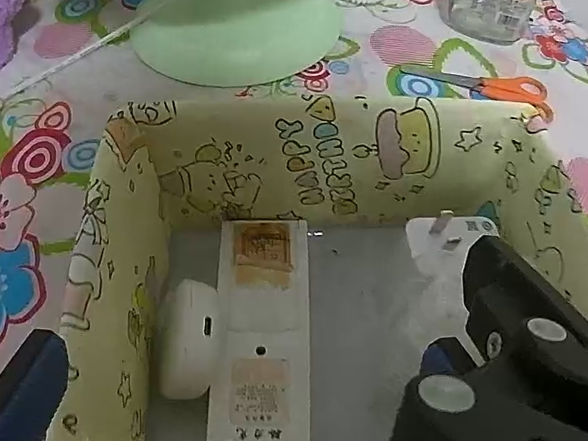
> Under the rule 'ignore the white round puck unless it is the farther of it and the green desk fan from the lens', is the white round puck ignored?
yes
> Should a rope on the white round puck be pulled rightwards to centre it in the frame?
yes
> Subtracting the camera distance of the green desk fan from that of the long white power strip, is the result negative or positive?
negative
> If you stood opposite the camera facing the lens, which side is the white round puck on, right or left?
right
